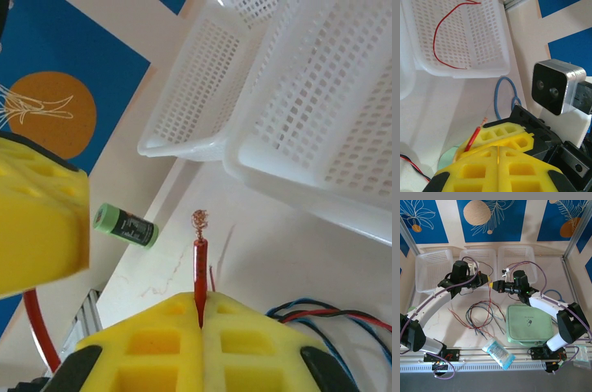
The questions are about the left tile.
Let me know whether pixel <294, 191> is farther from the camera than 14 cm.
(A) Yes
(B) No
A
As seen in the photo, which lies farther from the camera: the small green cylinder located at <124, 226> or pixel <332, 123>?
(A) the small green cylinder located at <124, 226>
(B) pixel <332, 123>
A
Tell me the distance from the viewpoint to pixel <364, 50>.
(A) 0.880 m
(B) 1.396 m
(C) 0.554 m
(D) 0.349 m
D
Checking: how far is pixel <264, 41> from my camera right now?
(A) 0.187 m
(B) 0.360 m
B
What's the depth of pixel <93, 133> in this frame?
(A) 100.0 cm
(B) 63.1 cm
B
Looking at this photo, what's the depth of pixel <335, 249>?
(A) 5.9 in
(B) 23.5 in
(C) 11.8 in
C
